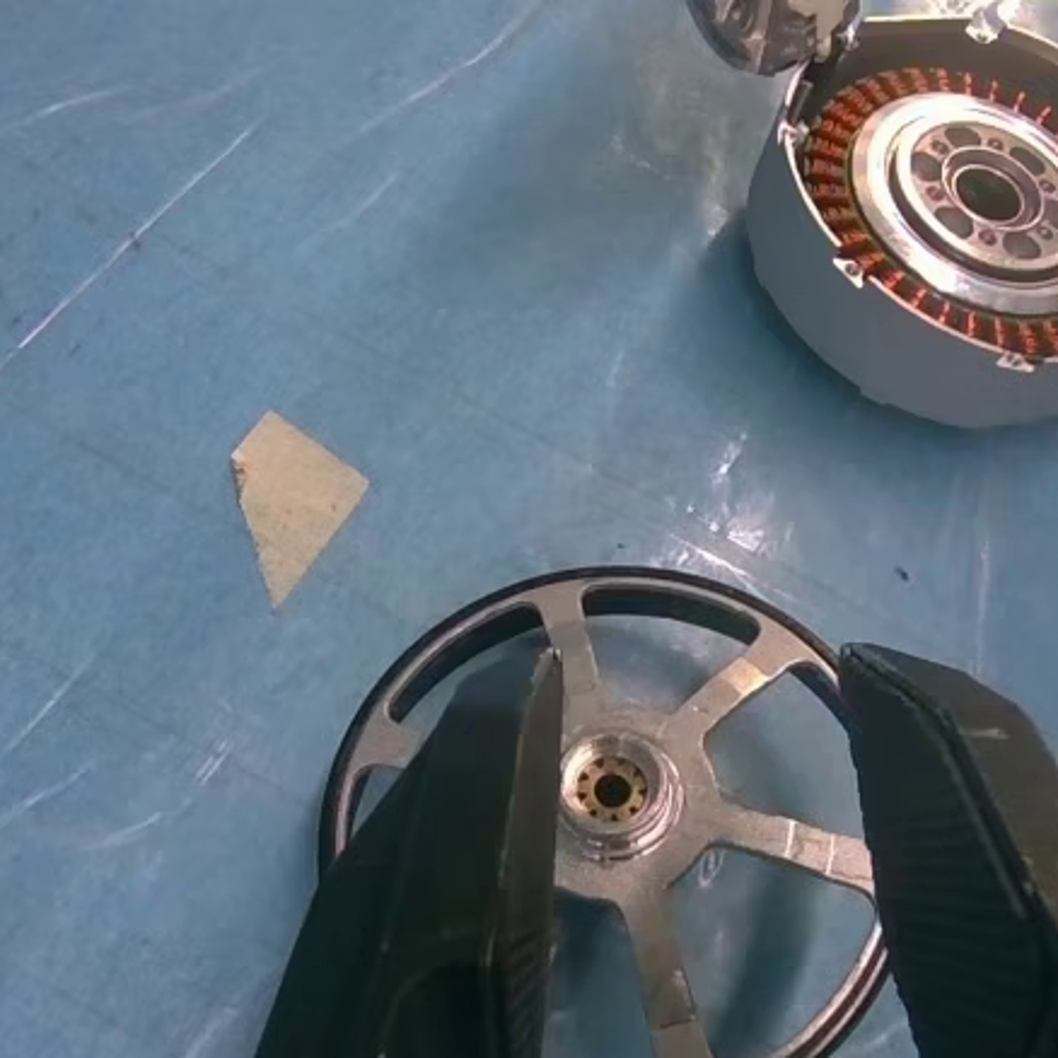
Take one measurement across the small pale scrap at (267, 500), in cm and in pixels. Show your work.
True span ≈ 2.1 cm
Edges: (235, 476), (325, 545)
Apparent span = √((325 - 235)² + (545 - 476)²) = 113 px
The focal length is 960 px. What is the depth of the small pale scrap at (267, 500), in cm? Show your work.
Distance = focal length × true span / apparent span = 960 × 2.1 / 113 = 17.8 cm
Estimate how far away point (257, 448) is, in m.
0.17
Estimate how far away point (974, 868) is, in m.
0.07
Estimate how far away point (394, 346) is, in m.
0.19
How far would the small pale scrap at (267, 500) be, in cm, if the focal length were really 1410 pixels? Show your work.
Distance = focal length × true span / apparent span = 1410 × 2.1 / 113 = 26.2 cm
